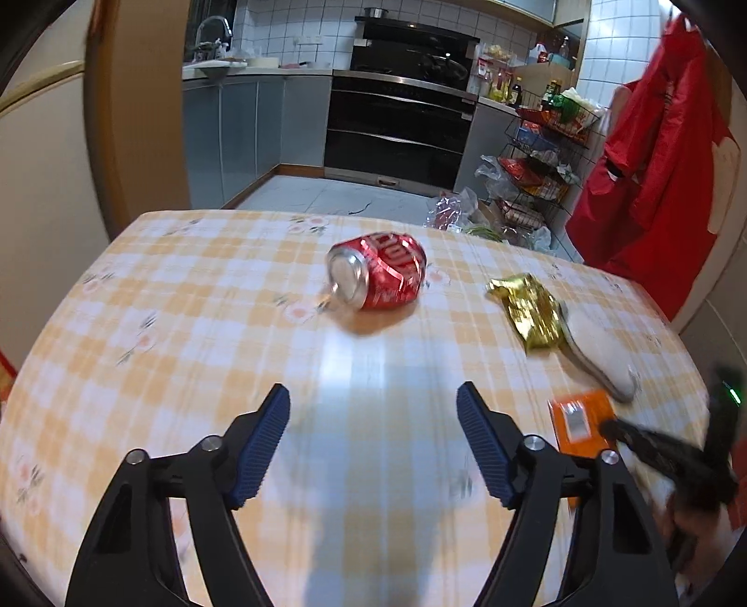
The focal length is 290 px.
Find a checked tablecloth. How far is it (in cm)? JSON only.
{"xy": [187, 327], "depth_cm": 24.4}
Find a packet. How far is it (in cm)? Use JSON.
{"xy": [581, 420], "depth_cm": 21.4}
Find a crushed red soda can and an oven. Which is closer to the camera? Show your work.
Crushed red soda can: pixel (378, 271), depth ≈ 27.4 cm
Oven: pixel (402, 130), depth ≈ 156.8 cm
Depths: 27.4 < 156.8
Closer: crushed red soda can
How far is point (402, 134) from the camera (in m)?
1.59
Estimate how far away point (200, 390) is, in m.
0.20
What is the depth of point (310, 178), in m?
1.82
